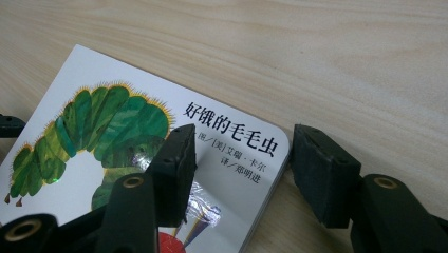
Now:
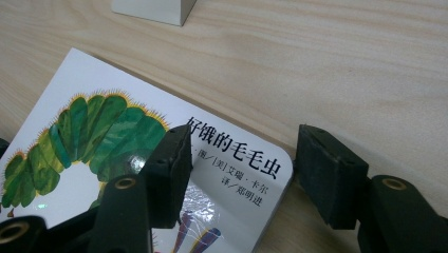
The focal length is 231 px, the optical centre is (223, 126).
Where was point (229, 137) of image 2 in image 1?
moved
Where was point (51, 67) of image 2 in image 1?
[71, 45]
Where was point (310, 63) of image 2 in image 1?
[325, 22]
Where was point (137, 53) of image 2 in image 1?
[155, 25]
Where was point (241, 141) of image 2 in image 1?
moved
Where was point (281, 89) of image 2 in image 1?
[297, 47]
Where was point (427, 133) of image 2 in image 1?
out of view
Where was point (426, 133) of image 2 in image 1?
out of view
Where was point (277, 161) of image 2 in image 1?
moved
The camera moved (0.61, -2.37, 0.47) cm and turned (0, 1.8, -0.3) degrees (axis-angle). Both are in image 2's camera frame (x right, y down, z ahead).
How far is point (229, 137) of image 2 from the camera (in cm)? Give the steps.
In image 1: it moved, so can't triangulate
Depth by eye ≈ 10.7 cm
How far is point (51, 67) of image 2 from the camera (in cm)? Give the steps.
In image 1: (71, 45)
Lens distortion: small
Without the rotation = (71, 45) rotated by (0, -1.8, 0.3) degrees = (61, 42)
Parallax in y = 42 − 67 = -25 px
Pixels from centre = 42 − 126 = -84 px
Depth = (focal length × move down − pixels from centre × move ahead) ÷ parallax = (231 × (-2.37) − (-84) × 0.47) ÷ (-25) = (-547.47 − (-39.48)) ÷ (-25) = -507.99 ÷ (-25) = 20.3 cm
